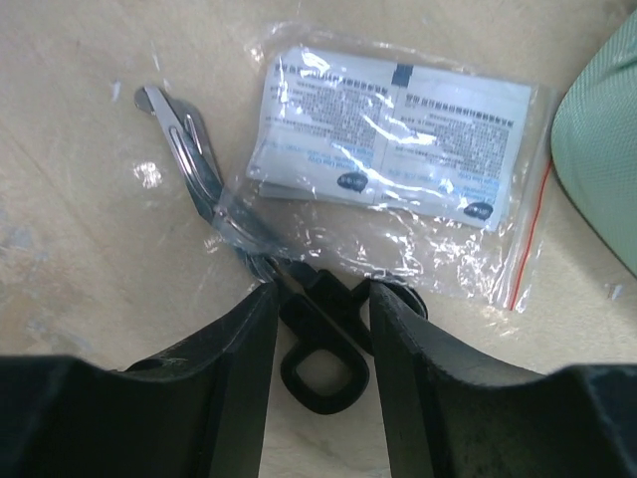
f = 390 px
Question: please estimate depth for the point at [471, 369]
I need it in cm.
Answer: 6.9

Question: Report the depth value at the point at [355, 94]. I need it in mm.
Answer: 142

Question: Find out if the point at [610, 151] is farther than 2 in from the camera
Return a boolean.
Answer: true

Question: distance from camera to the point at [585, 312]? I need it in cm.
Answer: 15.9

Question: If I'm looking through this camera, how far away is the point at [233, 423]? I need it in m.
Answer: 0.078

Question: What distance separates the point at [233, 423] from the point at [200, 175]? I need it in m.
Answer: 0.103

